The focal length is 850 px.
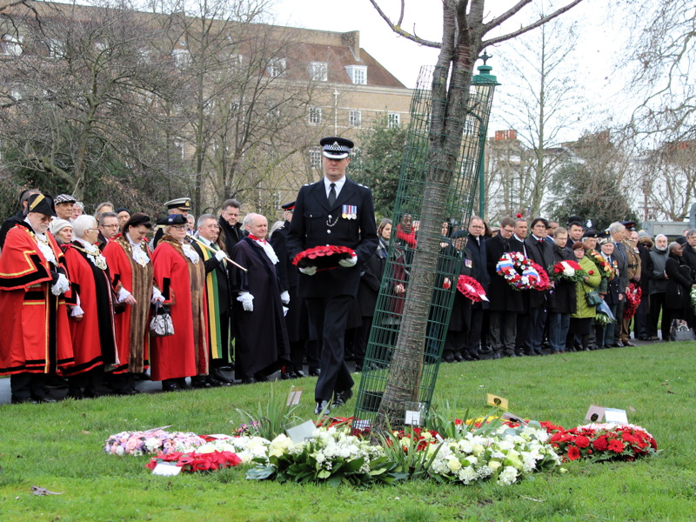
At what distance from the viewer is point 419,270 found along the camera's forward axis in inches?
248

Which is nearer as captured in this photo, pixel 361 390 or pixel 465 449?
pixel 465 449

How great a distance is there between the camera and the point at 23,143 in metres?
19.6

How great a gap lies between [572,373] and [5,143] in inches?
556

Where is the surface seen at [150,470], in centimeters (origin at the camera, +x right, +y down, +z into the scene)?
(-137, 145, 589)

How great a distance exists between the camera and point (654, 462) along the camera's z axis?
241 inches

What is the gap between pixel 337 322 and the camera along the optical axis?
8.14 metres

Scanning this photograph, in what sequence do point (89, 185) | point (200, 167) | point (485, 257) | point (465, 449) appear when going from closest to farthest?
point (465, 449)
point (485, 257)
point (89, 185)
point (200, 167)

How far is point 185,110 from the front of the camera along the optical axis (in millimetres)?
23219

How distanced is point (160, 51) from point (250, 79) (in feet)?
38.1

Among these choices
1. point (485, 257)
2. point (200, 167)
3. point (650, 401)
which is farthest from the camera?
point (200, 167)

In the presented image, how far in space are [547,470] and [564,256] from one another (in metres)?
9.97

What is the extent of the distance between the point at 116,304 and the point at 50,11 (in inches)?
521

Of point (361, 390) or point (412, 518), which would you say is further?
point (361, 390)

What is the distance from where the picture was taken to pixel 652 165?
67.8 ft

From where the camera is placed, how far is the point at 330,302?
8.21 m

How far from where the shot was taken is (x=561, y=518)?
15.5 ft

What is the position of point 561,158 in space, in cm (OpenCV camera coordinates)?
(1023, -490, 4066)

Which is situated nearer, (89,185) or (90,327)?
(90,327)

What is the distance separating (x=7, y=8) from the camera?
18000 mm

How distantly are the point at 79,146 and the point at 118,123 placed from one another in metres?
1.07

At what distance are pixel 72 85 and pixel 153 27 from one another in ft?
25.0

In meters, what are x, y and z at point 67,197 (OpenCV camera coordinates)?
(-3.42, -0.78, 10.34)
